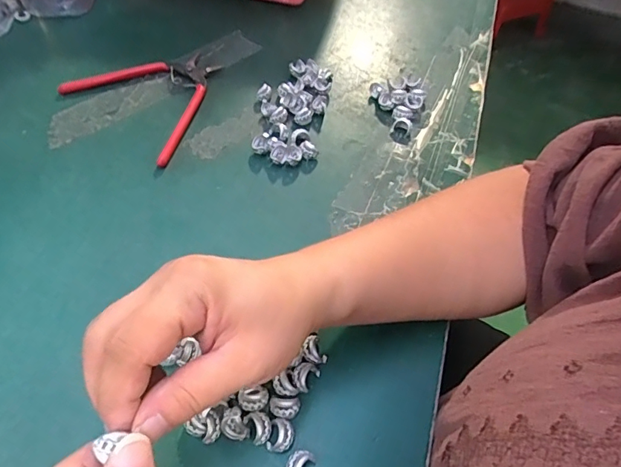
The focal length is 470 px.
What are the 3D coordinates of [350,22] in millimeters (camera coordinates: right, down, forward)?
(44, -237, 526)

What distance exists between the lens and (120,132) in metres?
0.413

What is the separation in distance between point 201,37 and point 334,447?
0.424 metres

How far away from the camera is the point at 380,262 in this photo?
0.852ft

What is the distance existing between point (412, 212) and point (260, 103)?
20.8 centimetres

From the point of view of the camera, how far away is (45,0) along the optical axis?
51.3cm

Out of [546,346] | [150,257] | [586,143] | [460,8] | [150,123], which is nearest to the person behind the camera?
[546,346]

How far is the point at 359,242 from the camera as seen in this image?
269mm

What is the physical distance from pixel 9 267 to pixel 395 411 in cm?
28.0

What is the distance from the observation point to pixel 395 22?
532 mm

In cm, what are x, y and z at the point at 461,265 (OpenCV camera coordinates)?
(9.0, 1.9, 27.7)

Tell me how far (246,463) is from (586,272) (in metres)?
0.217

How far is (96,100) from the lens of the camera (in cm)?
43.5

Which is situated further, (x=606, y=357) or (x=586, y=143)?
(x=586, y=143)

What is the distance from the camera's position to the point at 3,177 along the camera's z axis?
37.7cm

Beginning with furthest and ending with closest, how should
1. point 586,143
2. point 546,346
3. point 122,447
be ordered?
point 586,143 > point 546,346 > point 122,447

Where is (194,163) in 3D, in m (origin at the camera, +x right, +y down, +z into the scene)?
(-0.098, -0.059, 0.396)

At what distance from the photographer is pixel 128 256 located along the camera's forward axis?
1.115ft

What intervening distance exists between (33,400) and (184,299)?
0.517 ft

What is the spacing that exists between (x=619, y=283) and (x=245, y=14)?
457 mm

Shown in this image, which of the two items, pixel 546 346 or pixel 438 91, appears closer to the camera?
pixel 546 346

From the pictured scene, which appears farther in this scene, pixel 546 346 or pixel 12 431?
pixel 12 431

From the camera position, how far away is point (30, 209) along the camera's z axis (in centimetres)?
36.0
